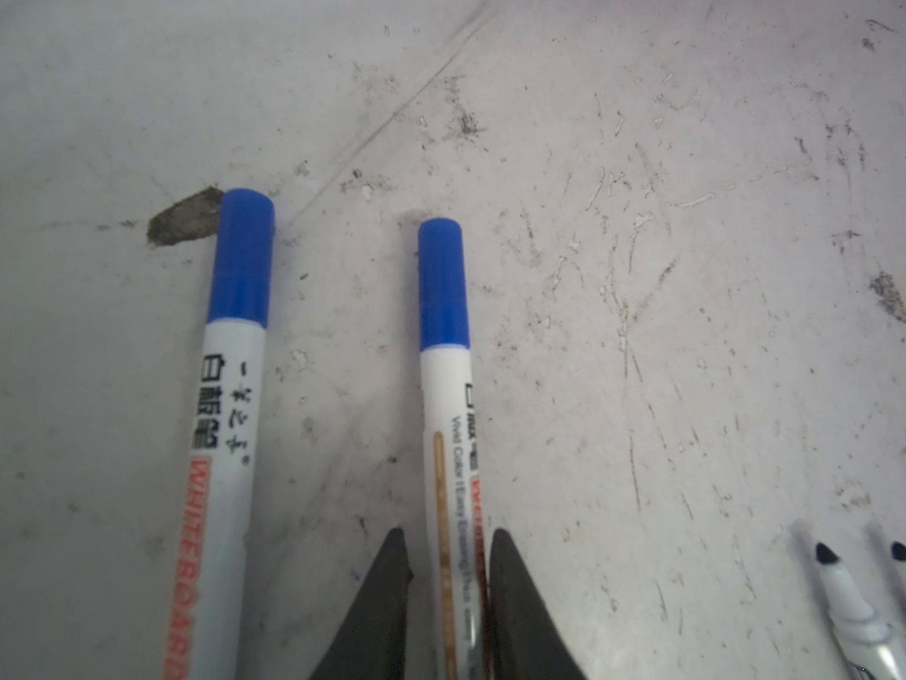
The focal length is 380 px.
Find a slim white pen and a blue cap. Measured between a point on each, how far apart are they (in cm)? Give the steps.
Slim white pen: at (871, 647), depth: about 10.8 cm
Blue cap: at (241, 267), depth: about 9.7 cm
Offset across the image: about 19.8 cm
Depth offset = 10.8 - 9.7 = 1.1 cm
Total distance = sqrt(offset across the image^2 + depth offset^2) = sqrt(19.8^2 + 1.1^2) = 19.8 cm
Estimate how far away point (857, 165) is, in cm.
17.4
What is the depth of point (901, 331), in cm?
15.3
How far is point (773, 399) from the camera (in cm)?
13.3
